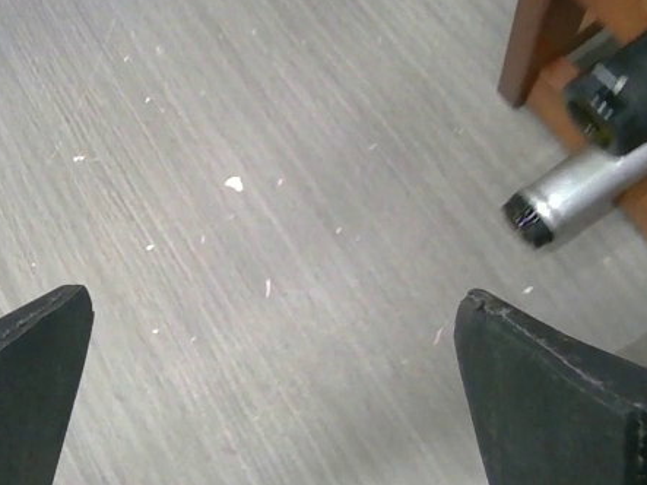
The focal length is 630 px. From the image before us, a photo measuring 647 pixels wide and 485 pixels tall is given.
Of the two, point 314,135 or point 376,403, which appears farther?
point 314,135

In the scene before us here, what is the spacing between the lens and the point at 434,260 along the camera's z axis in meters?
0.34

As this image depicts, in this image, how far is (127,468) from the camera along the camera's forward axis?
0.35 metres

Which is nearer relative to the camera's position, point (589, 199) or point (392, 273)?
point (589, 199)

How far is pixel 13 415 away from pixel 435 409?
0.833ft

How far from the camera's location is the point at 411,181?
35.3cm

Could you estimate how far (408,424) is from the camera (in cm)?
32.9

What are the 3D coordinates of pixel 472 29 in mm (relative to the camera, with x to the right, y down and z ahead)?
(84, -122, 364)

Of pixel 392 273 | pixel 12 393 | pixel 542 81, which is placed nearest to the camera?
pixel 12 393

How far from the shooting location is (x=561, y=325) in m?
0.33

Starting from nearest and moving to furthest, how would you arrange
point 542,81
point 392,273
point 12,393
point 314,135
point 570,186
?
1. point 12,393
2. point 570,186
3. point 542,81
4. point 392,273
5. point 314,135

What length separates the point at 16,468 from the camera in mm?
107

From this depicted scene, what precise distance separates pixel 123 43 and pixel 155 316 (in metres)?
0.18

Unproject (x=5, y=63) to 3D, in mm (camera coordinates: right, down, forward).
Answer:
(-218, -123, 413)

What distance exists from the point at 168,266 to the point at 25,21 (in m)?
0.21

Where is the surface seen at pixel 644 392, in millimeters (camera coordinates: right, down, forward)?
(42, 20, 87)

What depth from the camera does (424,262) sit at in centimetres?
34.3

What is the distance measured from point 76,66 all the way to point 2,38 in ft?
0.22

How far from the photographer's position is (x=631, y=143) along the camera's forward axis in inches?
7.64

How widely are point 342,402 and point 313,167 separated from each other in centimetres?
13.1

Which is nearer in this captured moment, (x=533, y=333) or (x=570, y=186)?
(x=533, y=333)

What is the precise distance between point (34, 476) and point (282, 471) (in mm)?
234

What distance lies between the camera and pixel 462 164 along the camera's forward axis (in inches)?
13.79
